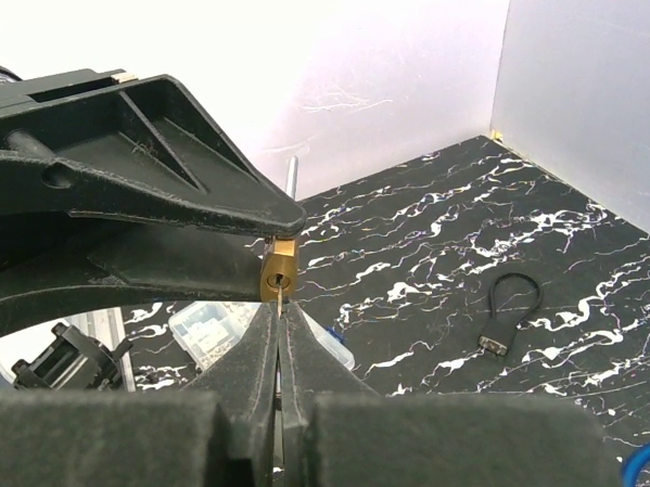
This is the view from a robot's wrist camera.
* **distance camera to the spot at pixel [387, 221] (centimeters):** 74
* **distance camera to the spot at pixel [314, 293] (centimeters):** 64
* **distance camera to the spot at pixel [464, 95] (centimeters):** 87
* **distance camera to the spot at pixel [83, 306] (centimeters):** 17
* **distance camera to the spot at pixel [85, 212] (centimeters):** 14
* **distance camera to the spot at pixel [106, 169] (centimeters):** 15
